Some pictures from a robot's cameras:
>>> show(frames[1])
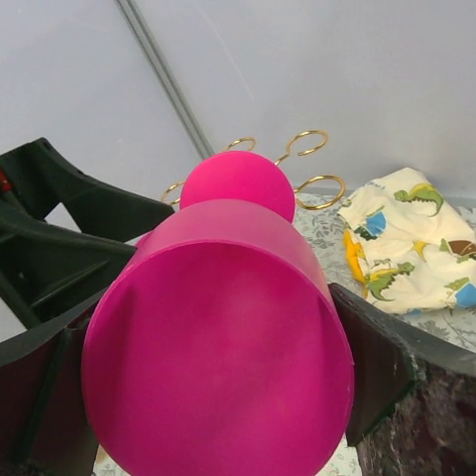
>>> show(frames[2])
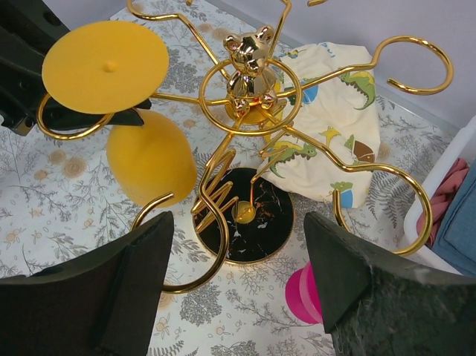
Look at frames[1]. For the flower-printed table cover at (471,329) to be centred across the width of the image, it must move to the left.
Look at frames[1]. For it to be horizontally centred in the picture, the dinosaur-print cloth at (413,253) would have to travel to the left.
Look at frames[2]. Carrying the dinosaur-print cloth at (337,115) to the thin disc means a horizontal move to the left in the frame.
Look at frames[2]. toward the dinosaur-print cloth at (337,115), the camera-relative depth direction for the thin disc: farther
